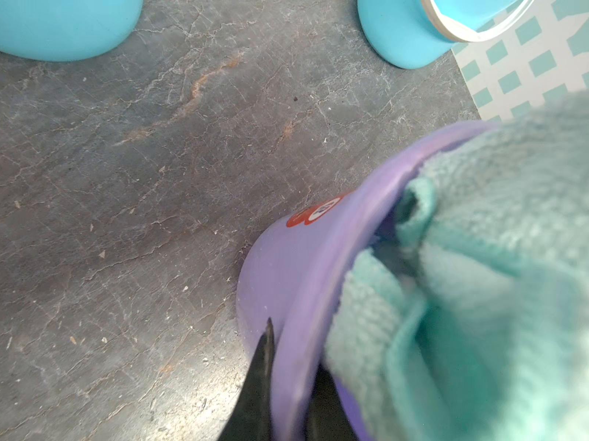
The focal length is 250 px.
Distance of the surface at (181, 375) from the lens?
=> Approx. 227 millimetres
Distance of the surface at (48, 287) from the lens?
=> Approx. 197 millimetres
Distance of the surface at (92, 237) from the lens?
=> Approx. 214 millimetres
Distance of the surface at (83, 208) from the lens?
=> Approx. 214 millimetres
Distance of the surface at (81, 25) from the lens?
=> Approx. 193 millimetres
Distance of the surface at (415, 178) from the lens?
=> Approx. 69 millimetres
